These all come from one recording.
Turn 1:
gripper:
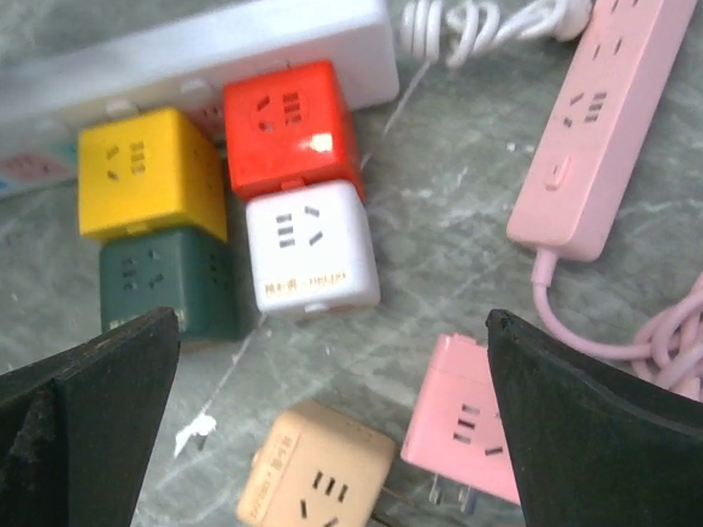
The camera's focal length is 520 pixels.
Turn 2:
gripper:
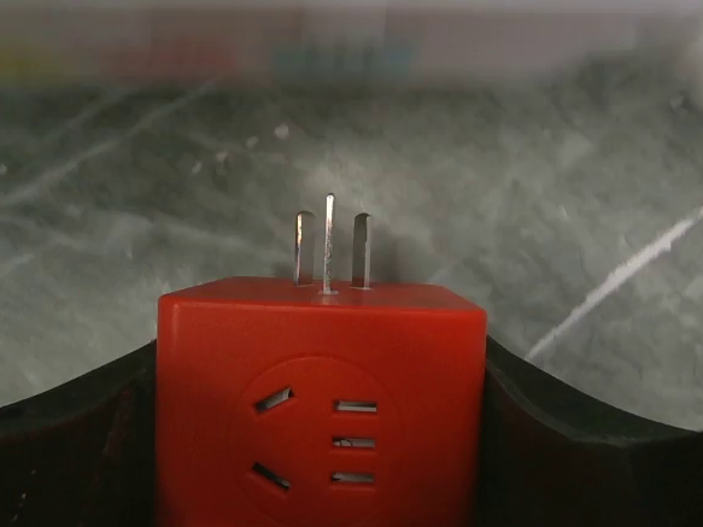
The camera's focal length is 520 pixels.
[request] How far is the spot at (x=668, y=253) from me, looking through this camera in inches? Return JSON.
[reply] {"result_in": 6.0}
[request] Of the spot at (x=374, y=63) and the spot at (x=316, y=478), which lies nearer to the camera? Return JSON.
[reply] {"result": "spot at (x=316, y=478)"}
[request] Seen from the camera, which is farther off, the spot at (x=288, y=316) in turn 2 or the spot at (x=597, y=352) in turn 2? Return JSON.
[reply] {"result": "spot at (x=597, y=352) in turn 2"}
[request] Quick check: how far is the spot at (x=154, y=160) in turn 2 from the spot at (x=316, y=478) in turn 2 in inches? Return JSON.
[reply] {"result_in": 5.6}
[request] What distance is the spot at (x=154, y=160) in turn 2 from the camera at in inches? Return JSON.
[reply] {"result_in": 6.5}
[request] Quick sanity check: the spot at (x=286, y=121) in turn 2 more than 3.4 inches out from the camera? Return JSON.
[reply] {"result": true}
